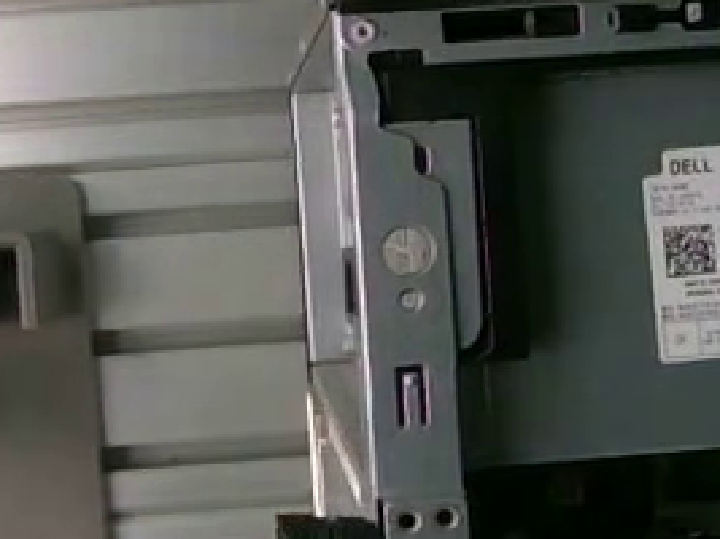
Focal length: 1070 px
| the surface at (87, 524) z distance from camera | 14.5 inches. |
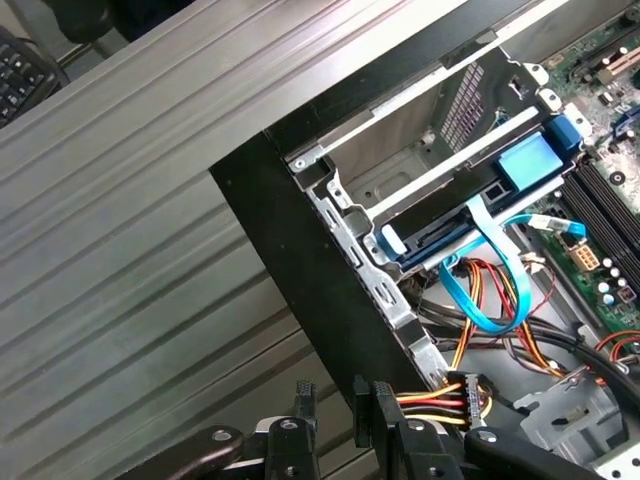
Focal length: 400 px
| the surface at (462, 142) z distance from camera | 12.5 inches. |
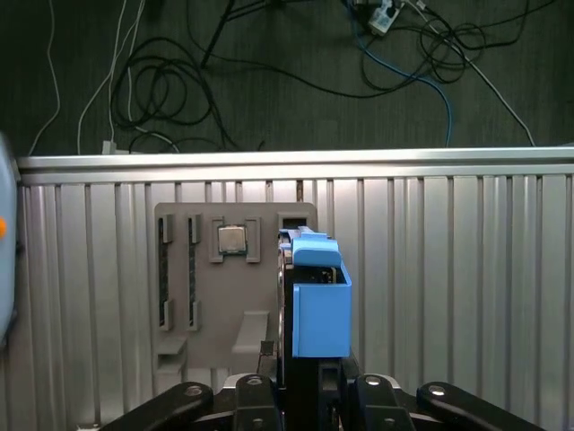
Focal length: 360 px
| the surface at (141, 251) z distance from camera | 18.4 inches. |
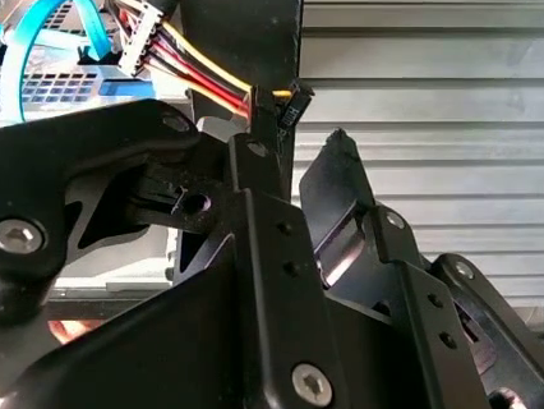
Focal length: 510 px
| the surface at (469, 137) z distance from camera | 16.0 inches. |
